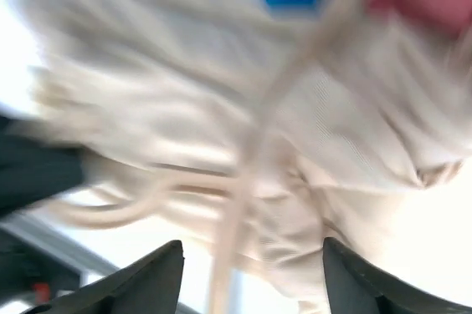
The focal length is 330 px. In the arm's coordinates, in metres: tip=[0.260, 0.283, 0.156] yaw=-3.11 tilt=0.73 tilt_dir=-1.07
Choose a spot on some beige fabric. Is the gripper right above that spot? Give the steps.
Beige fabric: at (332, 124)
Going straight down, the gripper lands at: (308, 198)
Error right in the picture ≈ 0.024 m
Error up in the picture ≈ 0.052 m
Picture right, in the arm's axes = (cos(yaw), sin(yaw)) = (cos(-3.11), sin(-3.11)) = (-1.000, -0.032)
Picture up, in the arm's axes = (-sin(yaw), cos(yaw)) = (0.032, -1.000)
Move = error right × picture right + error up × picture up = 0.024 × (-1.000, -0.032) + 0.052 × (0.032, -1.000) = (-0.022, -0.053) m
New position = tip + move = (0.260, 0.283) + (-0.022, -0.053) = (0.238, 0.230) m
Length of the move = √((-0.022)² + (-0.053)²) = 0.057 m
Lined up (within 0.02 m)? 0.057 ≥ 0.02, so no
